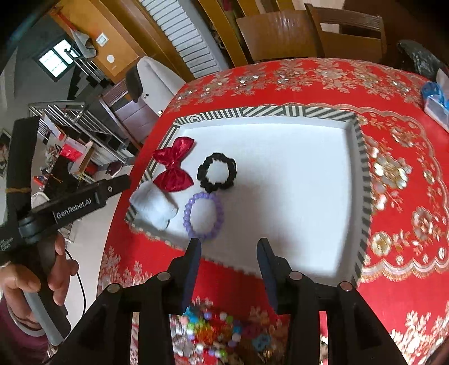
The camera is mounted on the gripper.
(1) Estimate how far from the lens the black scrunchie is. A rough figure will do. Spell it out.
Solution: Twenty-six centimetres.
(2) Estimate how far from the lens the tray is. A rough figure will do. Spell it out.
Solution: Twenty centimetres.
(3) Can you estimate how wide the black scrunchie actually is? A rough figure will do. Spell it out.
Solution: Six centimetres.
